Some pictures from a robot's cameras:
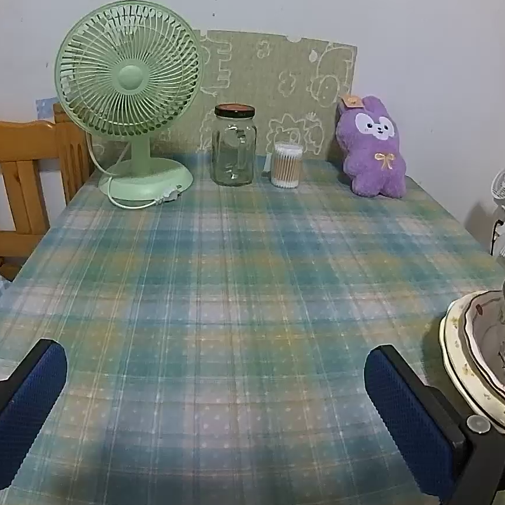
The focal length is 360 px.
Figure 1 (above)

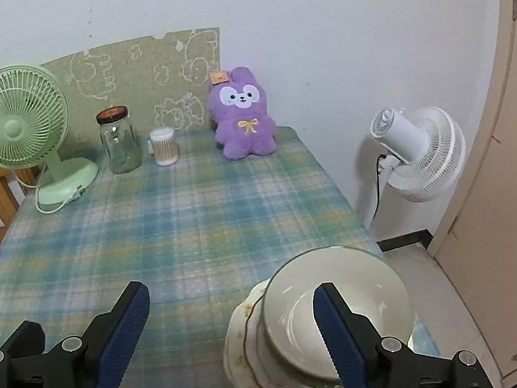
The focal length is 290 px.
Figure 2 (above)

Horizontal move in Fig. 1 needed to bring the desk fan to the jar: right.
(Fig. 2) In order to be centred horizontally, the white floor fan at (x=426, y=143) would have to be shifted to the left.
